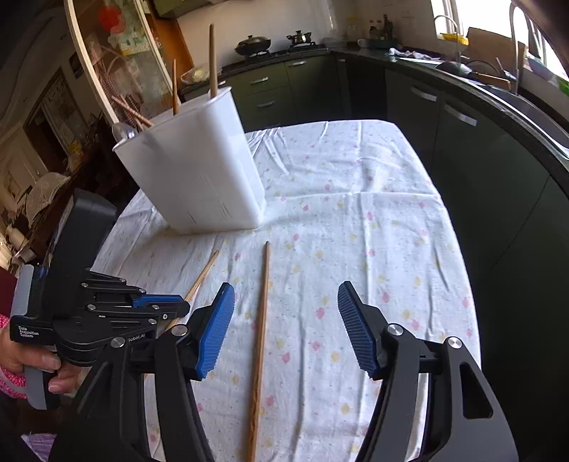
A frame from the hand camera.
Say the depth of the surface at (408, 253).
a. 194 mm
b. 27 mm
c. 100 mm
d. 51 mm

a. 194 mm

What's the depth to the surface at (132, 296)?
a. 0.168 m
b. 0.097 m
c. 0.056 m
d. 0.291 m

a. 0.168 m

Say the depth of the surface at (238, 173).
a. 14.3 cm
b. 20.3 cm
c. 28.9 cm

b. 20.3 cm

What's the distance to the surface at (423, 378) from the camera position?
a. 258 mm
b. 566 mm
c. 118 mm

c. 118 mm

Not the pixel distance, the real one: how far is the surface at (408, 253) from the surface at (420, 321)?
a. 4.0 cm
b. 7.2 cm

b. 7.2 cm

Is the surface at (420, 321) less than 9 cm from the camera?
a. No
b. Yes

a. No

